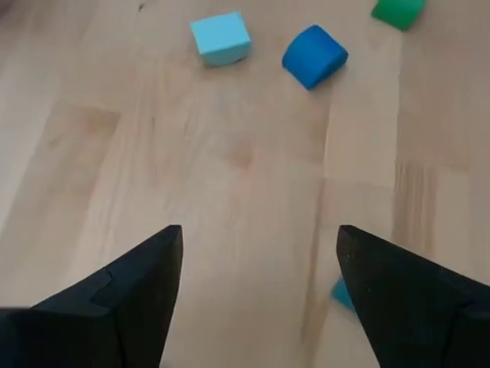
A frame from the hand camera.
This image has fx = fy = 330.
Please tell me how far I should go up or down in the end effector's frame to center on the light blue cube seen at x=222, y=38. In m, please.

0.074 up

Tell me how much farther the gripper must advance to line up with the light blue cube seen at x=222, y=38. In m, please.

0.149

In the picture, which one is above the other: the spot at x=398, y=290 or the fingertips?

the fingertips

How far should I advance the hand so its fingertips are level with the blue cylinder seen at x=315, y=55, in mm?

138

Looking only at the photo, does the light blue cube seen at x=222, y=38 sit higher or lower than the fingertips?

higher

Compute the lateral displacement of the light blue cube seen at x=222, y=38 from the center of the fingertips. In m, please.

0.014 left

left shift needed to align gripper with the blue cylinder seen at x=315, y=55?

no

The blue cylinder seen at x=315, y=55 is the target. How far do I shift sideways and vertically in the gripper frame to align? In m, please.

0.048 right, 0.063 up

